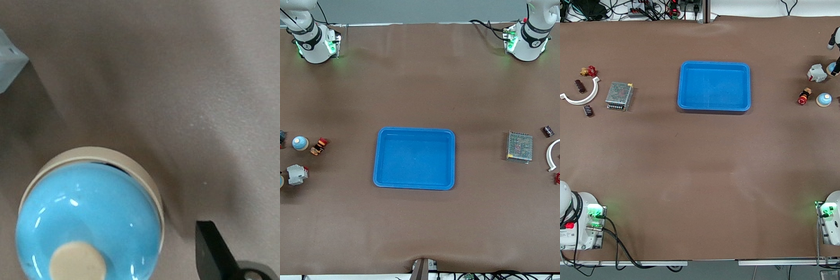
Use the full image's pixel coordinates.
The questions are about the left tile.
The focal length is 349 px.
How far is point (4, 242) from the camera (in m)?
0.17
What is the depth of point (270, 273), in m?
0.12
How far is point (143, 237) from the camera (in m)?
0.13
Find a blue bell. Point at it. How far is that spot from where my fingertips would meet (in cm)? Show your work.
Where the fingertips would meet: pixel (94, 228), depth: about 16.4 cm
Blue bell: pixel (89, 236), depth: about 12.0 cm
Forward = object depth - fingertip depth = 12.0 - 16.4 = -4.4 cm
Right of the fingertips: about 0.1 cm
Down from the fingertips: about -1.3 cm
Distance = sqrt(forward^2 + right^2 + down^2) = sqrt((-4.4)^2 + 0.1^2 + (-1.3)^2) = 4.6 cm
